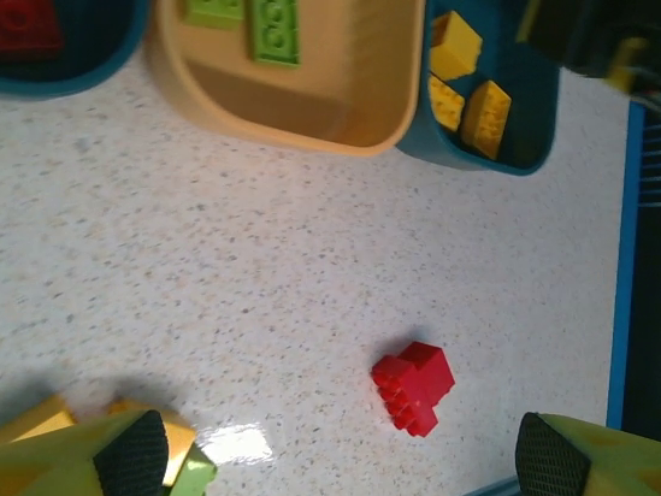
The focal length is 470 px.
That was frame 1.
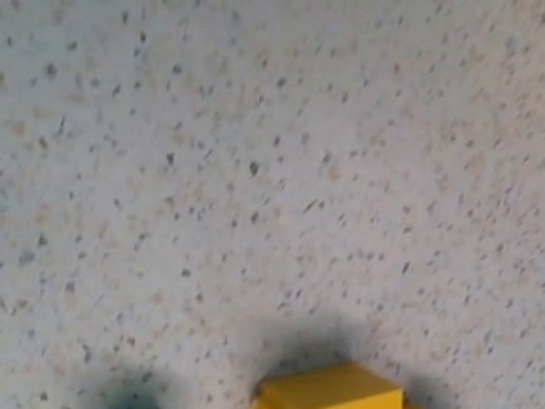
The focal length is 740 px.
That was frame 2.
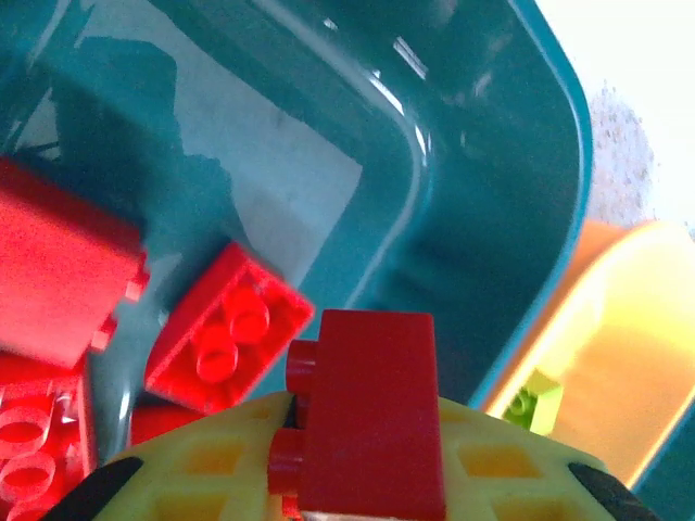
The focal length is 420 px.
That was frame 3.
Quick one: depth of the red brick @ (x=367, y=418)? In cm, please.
6.1
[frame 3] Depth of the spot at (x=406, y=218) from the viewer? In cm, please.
17.5
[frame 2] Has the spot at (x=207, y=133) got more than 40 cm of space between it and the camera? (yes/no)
no
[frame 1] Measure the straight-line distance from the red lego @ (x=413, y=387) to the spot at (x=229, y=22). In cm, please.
28.5
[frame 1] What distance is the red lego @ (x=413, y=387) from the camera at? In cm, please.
36.2
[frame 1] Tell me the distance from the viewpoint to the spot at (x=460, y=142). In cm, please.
41.8
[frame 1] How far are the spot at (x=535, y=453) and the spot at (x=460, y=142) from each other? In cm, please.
36.7
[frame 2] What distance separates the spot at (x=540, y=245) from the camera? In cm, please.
30.4
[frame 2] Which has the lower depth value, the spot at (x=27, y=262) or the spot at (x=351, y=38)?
spot at (x=27, y=262)
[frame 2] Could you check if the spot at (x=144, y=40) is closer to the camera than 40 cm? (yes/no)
yes
